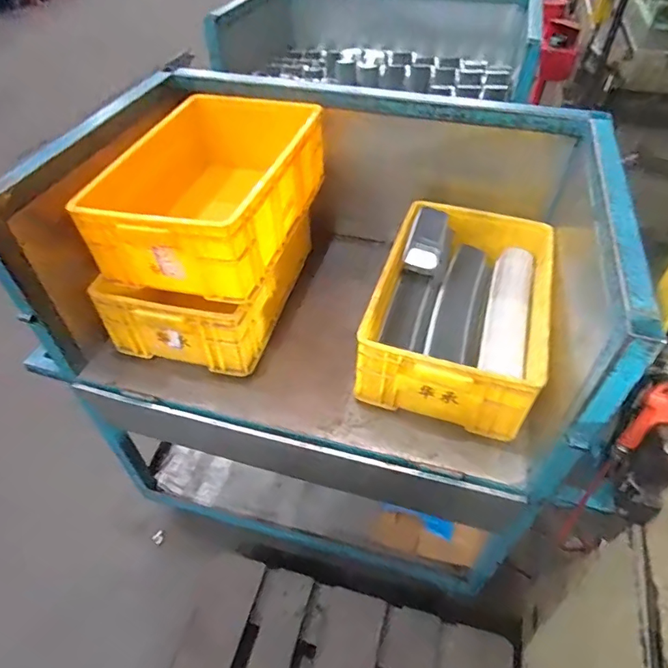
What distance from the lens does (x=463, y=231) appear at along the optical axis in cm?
111.0

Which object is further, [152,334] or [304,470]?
[304,470]

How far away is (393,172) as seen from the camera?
127.5 cm

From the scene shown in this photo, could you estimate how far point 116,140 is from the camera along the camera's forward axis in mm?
916

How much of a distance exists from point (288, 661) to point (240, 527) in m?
0.337

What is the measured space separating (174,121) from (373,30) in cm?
116.8

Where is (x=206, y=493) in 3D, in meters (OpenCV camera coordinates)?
(-0.360, 0.450, 1.349)

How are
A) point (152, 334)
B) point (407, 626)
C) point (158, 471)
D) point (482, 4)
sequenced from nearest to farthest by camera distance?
point (152, 334), point (407, 626), point (158, 471), point (482, 4)

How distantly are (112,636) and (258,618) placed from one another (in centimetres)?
33.8

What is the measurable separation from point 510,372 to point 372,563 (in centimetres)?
68.8

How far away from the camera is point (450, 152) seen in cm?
124.8

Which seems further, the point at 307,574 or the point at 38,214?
the point at 307,574

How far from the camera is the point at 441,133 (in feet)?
4.020

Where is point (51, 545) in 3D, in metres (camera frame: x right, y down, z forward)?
(-0.621, 0.465, 1.052)

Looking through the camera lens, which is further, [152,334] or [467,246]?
[467,246]

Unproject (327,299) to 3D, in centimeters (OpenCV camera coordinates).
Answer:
(-1.5, -8.1, 113.8)

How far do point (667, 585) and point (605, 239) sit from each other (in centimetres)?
45.5

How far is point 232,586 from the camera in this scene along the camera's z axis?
1249 millimetres

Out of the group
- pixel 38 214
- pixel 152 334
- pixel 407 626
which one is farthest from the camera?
pixel 407 626

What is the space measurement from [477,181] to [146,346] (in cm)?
93.6

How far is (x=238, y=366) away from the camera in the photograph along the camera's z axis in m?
0.959

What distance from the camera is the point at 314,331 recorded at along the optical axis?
111.9cm

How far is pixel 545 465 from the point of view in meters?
0.782
